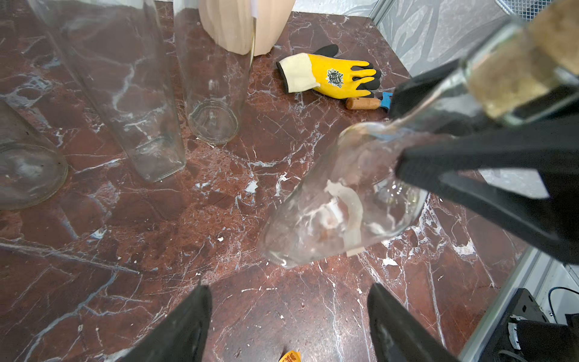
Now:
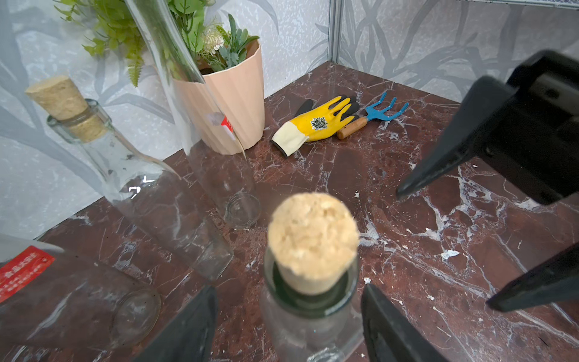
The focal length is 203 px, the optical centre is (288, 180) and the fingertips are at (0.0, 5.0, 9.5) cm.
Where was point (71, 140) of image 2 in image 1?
out of view
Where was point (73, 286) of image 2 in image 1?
out of view
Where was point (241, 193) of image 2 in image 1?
[221, 102]
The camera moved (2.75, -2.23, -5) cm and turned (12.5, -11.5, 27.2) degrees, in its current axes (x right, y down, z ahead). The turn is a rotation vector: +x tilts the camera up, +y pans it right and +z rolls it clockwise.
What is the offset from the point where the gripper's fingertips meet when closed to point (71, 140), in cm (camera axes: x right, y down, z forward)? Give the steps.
Match in image 1: out of view, so can't triangulate
Depth ~ 13.8 cm
Right of the camera ~ -14.8 cm
Down from the camera ~ -2.5 cm
From the fingertips = (right, down, depth) - fingertips = (-14.8, -2.5, 13.8) - (0.0, 5.0, 9.5) = (-14.8, -7.5, 4.3) cm
Between the fingers? no
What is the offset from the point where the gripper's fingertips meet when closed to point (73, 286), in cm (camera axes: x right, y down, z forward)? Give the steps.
Match in image 1: out of view, so can't triangulate
Depth ~ 18.9 cm
Right of the camera ~ -20.1 cm
Down from the camera ~ 9.3 cm
From the fingertips = (right, down, depth) - fingertips = (-20.1, 9.3, 18.9) - (0.0, 5.0, 9.5) = (-20.1, 4.3, 9.4) cm
Between the fingers? no
